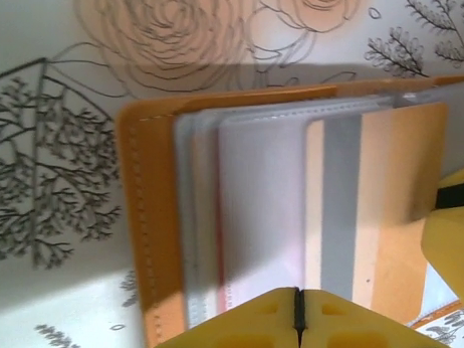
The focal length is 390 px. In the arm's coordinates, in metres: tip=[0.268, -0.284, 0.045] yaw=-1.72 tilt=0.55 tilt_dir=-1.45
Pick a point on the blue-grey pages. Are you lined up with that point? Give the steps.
Blue-grey pages: at (263, 195)
Where the gripper would land: (263, 271)
Offset right in the picture ~ 0.002 m
Offset up in the picture ~ 0.022 m
Picture right, in the arm's axes = (cos(yaw), sin(yaw)) = (cos(-1.72), sin(-1.72)) = (-0.149, -0.989)
Picture up, in the arm's axes = (-sin(yaw), cos(yaw)) = (0.989, -0.149)
Move = offset right * picture right + offset up * picture up = 0.002 * (-0.149, -0.989) + 0.022 * (0.989, -0.149) = (0.021, -0.005) m
Goal = tip + move = (0.268, -0.284) + (0.021, -0.005) = (0.289, -0.289) m
Length of the move = sqrt(0.021**2 + (-0.005)**2) = 0.022 m
Lined up (within 0.02 m)? 0.022 >= 0.02, so no
